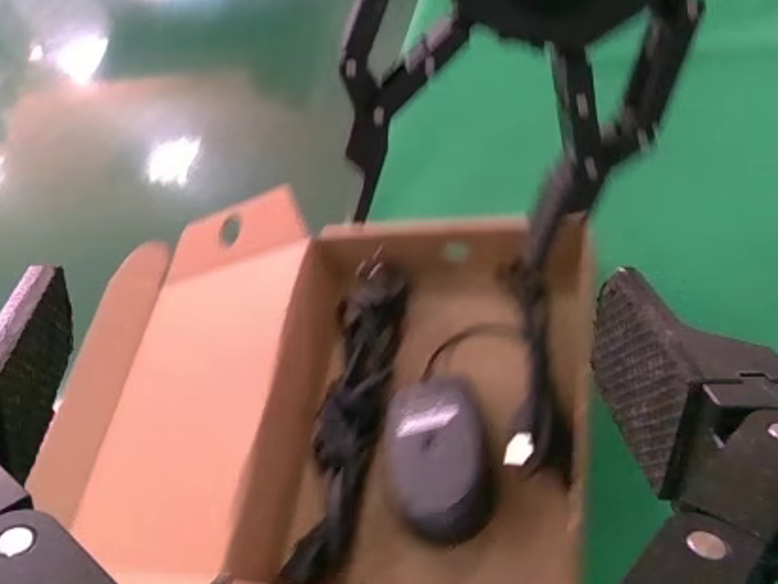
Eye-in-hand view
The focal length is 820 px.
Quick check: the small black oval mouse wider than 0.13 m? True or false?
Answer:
False
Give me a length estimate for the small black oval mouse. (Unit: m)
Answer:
About 0.093 m
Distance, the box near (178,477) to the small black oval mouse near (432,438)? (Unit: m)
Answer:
About 0.193 m
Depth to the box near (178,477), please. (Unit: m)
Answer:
About 0.568 m
